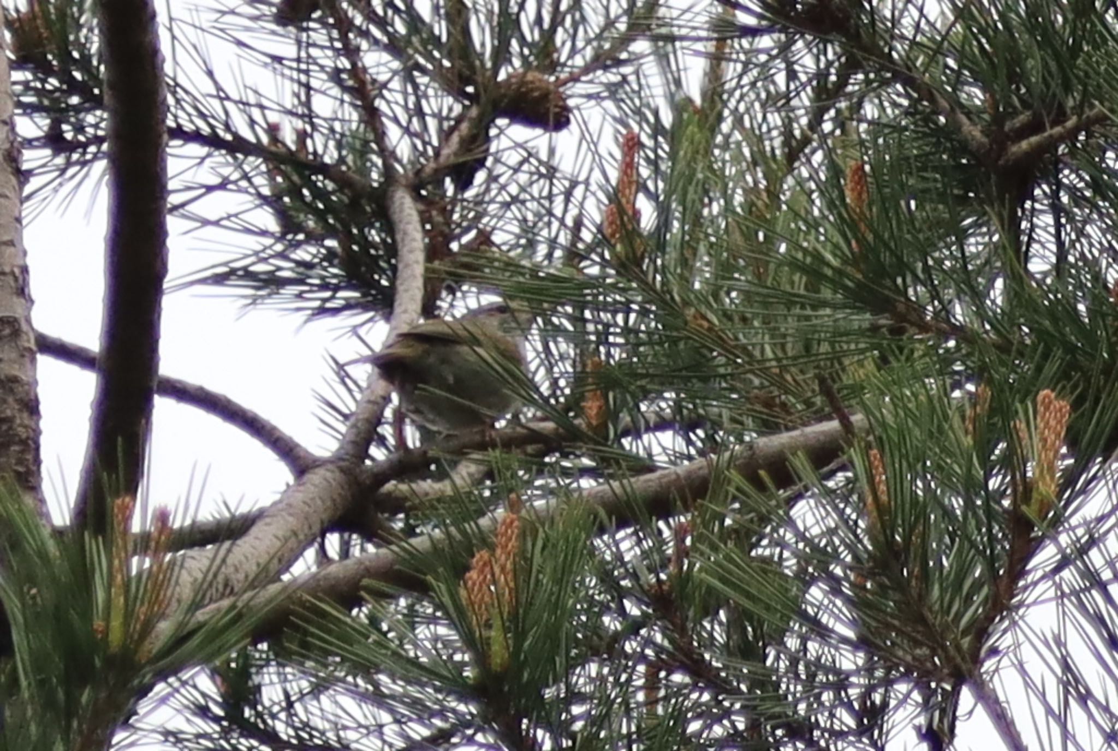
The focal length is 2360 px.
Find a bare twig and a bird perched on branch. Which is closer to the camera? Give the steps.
Bare twig: pixel (200, 401), depth ≈ 119.7 cm
Bird perched on branch: pixel (458, 368), depth ≈ 157.3 cm
Comparison: 119.7 < 157.3
Closer to the camera: bare twig
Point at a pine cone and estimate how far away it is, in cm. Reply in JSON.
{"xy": [531, 102], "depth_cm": 141.8}
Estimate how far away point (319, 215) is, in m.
1.423
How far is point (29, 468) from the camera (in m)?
0.967
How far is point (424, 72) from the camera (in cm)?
142.9
